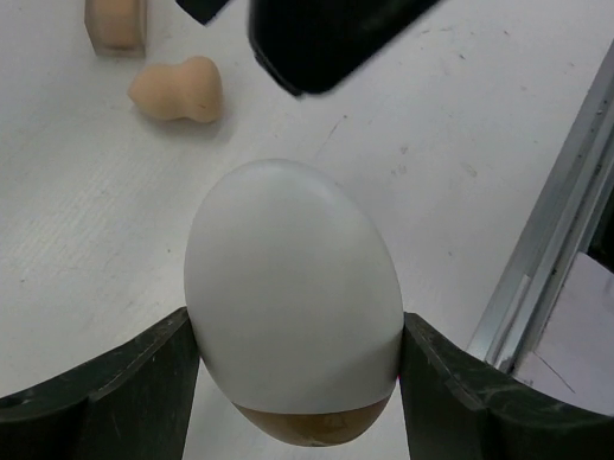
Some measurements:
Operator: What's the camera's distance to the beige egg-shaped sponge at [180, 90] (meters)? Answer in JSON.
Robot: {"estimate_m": 0.276}
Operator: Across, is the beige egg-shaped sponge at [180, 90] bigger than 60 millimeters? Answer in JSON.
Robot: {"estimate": false}
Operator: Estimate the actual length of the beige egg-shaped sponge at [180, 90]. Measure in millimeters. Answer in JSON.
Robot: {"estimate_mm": 57}
